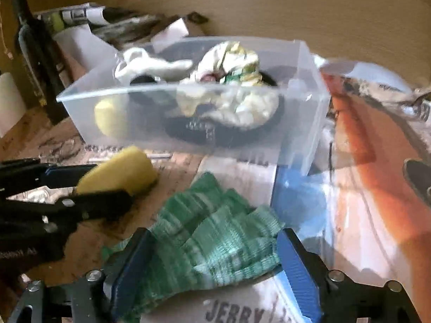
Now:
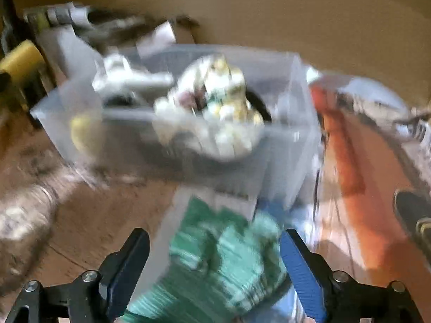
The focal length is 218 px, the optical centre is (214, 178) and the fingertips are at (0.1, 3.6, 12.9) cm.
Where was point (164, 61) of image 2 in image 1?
[179, 52]
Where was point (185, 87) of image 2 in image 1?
[205, 67]
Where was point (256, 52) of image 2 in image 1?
[265, 41]
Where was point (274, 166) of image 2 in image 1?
[289, 137]
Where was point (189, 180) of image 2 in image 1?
[212, 153]
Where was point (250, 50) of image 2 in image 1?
[260, 39]
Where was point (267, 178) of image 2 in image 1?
[284, 147]
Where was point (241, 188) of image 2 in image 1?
[261, 157]
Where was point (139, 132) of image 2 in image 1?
[163, 111]
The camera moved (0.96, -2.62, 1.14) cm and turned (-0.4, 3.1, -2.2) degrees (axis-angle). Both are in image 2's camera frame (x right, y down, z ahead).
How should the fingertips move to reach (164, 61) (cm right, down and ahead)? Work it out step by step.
In image 1: (179, 52)
Lens distortion: too large to triangulate
Depth ≈ 26.0 cm
Right of the camera ≈ -6.8 cm
Down from the camera ≈ -16.0 cm
From the fingertips = (right, down, depth) - fingertips = (-6.8, -16.0, 26.0) - (0.1, 3.6, 12.9) = (-6.9, -19.6, 13.1) cm
Is that point where the fingertips would close? no
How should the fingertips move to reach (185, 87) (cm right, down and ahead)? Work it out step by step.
In image 1: (205, 67)
Lens distortion: too large to triangulate
Depth ≈ 16.7 cm
Right of the camera ≈ -2.3 cm
Down from the camera ≈ -7.5 cm
From the fingertips = (right, down, depth) - fingertips = (-2.3, -7.5, 16.7) - (0.1, 3.6, 12.9) = (-2.4, -11.1, 3.8) cm
Is that point where the fingertips would close? no
